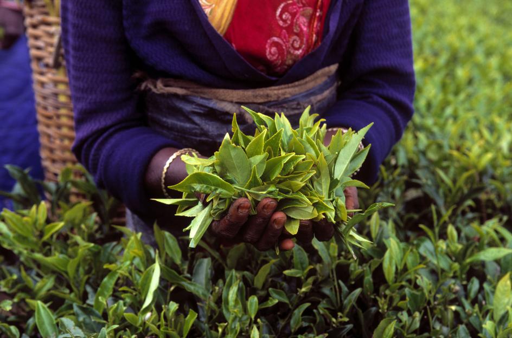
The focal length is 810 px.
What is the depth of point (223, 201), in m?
0.746
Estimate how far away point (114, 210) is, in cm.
114.9
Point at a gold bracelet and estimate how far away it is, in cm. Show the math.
Pixel: (169, 163)
Opposite edges: (161, 191), (185, 148)
Span in pixels = √((185 − 161)² + (191 − 148)²) = 49 px
Real span ≈ 5.5 cm
Depth = focal length × real span ÷ span in pixels = 810 × 5.5 ÷ 49 = 90.9 cm
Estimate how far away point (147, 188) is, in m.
0.921
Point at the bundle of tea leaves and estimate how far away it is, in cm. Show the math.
Pixel: (278, 175)
Opposite edges: (156, 200), (361, 164)
Span in pixels = √((361 − 156)² + (200 − 164)²) = 208 px
Real span ≈ 19.4 cm
Depth = focal length × real span ÷ span in pixels = 810 × 19.4 ÷ 208 = 75.5 cm
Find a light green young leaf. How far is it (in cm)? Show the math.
Pixel: (205, 184)
Opposite edges: (168, 187), (248, 179)
Span in pixels = √((248 − 168)² + (187 − 179)²) = 80 px
Real span ≈ 7.2 cm
Depth = focal length × real span ÷ span in pixels = 810 × 7.2 ÷ 80 = 72.9 cm
